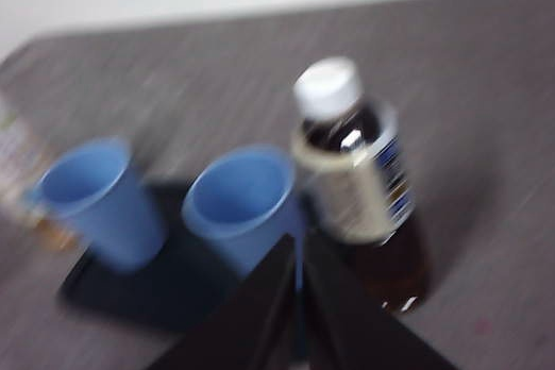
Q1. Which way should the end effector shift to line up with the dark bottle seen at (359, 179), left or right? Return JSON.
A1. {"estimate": "right"}

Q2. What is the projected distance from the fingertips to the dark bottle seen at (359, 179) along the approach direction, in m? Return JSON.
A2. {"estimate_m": 0.130}

